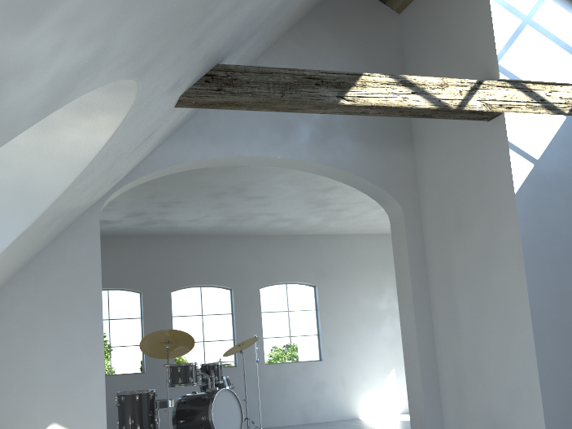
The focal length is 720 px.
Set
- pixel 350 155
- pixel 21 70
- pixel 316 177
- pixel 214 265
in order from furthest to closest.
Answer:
1. pixel 214 265
2. pixel 316 177
3. pixel 350 155
4. pixel 21 70

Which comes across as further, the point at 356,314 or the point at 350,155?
the point at 356,314

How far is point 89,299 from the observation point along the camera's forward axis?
206 inches

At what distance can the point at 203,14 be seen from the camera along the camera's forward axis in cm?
317

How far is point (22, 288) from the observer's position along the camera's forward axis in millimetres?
5099

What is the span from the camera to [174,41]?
3.15 metres

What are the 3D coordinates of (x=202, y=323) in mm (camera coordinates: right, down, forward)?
(-1265, 1646, 10794)

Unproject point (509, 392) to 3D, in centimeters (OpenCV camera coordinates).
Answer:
(160, 128, 516)

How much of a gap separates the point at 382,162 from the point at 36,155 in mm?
3328

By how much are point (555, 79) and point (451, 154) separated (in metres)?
0.94

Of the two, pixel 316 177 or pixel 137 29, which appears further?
pixel 316 177

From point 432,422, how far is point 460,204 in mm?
1807

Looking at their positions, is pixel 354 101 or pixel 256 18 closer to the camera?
pixel 256 18

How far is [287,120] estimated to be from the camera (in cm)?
610

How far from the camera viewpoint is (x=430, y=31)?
621cm

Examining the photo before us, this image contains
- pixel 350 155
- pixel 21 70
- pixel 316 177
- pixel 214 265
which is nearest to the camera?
pixel 21 70

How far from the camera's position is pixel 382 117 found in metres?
6.41

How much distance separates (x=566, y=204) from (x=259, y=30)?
2509mm

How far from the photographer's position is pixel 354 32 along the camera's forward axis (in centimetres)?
651

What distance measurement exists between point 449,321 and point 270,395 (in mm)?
5471

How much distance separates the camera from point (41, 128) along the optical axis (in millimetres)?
3634

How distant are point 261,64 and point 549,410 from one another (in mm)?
3488

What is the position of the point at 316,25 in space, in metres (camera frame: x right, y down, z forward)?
(0.27, -1.64, 6.40)
